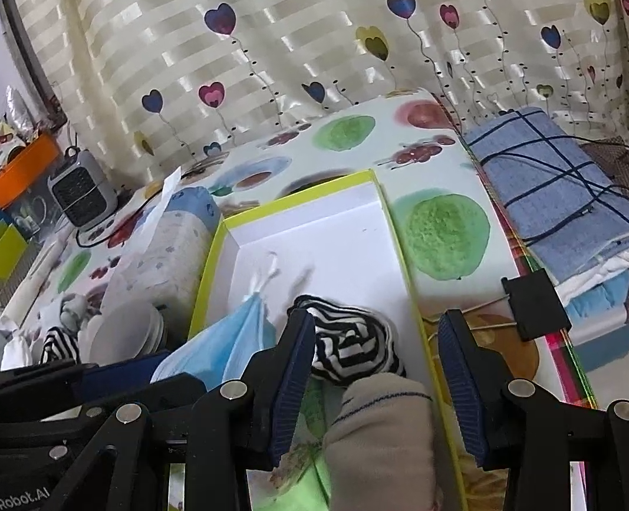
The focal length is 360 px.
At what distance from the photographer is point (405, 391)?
14.5 cm

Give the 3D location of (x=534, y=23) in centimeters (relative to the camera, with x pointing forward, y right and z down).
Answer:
(47.3, 38.9, -42.6)

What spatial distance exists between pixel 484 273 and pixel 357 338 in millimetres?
99

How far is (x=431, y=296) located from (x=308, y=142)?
1.030ft

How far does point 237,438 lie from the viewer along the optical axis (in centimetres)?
7.1

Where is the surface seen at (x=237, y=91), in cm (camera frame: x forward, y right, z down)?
(63.6, -15.6, -30.8)

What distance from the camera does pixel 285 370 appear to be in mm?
91

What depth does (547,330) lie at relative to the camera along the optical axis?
0.17 metres

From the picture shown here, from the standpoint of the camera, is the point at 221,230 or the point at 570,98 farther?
the point at 570,98

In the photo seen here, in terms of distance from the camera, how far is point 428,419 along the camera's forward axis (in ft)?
0.46

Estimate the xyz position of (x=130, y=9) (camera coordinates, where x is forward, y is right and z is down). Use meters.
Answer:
(0.498, -0.368, -0.438)

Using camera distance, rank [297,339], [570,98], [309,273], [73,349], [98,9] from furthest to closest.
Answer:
[570,98] > [98,9] > [73,349] > [309,273] > [297,339]

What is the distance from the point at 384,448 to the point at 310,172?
0.33 metres

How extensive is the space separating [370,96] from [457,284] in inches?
19.87

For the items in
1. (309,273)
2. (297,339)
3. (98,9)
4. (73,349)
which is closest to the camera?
(297,339)

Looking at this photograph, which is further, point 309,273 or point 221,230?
point 221,230

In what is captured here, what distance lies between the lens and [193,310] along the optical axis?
26.4 cm

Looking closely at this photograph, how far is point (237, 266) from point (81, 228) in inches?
18.71

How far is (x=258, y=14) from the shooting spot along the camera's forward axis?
1.721ft

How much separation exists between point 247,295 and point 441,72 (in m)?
0.51

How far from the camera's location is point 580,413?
2.51 inches

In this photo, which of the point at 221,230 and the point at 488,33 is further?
the point at 488,33

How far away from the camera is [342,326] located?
20.6cm
